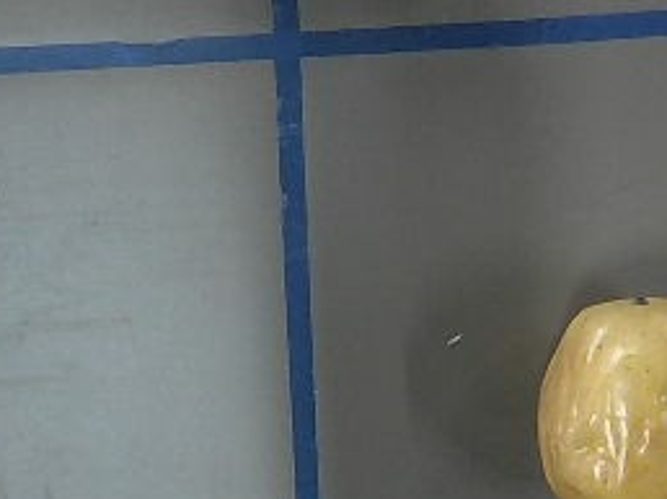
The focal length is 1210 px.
Query: Check whether the distance from the camera to the point at (65, 308) is below 70 cm. Reply YES or NO.
Result: YES.
Query: How far does the camera sit from the point at (657, 285)?
Result: 48.7 cm.
Query: Is the gap between the camera and the point at (71, 29) smaller than 20 cm? Reply YES or NO.
Result: NO.
Query: What is the true 3D distance from the point at (71, 29) to the point at (339, 352)?
Result: 16.4 cm.
Query: In three-dimensional space, how far apart are the point at (440, 86) and the point at (252, 334)?
Result: 12.2 cm.
Query: Distance from camera to the point at (363, 6): does it exceed 90 cm? Reply YES or NO.
Result: NO.
Query: Give the depth of the point at (440, 86) relative to the camera.
Result: 46.6 cm.
